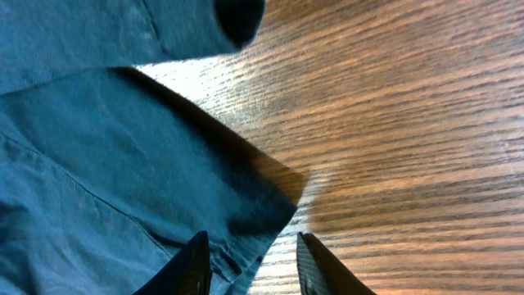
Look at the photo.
<question>Please say whether the blue fabric near column 119, row 183 lies to the right of the robot's hand. (Y/N)</question>
<answer>N</answer>
<question>For the blue fabric near column 119, row 183, give the up-or-down offset from the gripper's boresight in the wrist image. No need to be exact. Use a full sentence.</question>
<answer>To bring the jaws onto the blue fabric near column 119, row 183 vertically in the wrist view, the gripper should travel 1 cm up.</answer>
<question>Depth of the blue fabric near column 119, row 183 from the viewer? No need to be exact. Use a full sentence.</question>
<answer>Seen from the camera, the blue fabric near column 119, row 183 lies at a depth of 11 cm.</answer>
